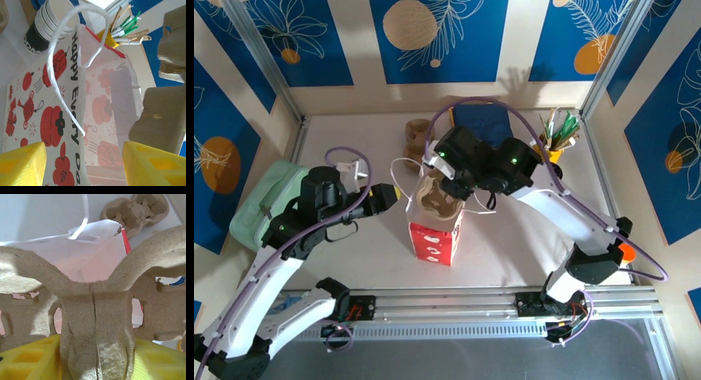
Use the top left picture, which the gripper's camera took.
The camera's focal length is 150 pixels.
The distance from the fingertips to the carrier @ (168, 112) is 8.4 cm.
